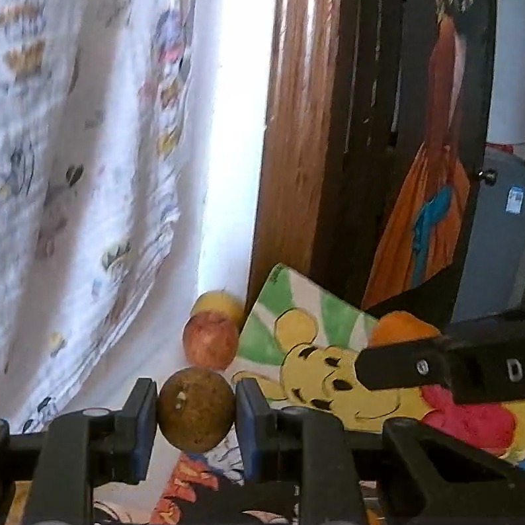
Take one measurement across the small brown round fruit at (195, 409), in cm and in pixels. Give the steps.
Physical size ≈ 2.5 cm
Edge pixels: (190, 451), (202, 368)
Size in the image = √((202 - 190)² + (451 - 368)²) = 84 px
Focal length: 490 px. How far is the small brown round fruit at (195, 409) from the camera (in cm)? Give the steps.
Distance from the camera = focal length × physical size / size in the image = 490 × 2.5 / 84 = 14.6 cm
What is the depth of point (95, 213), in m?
0.36
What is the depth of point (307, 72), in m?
0.52
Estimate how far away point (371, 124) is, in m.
0.75
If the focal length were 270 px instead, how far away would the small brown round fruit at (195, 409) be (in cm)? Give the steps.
Distance from the camera = focal length × physical size / size in the image = 270 × 2.5 / 84 = 8.0 cm
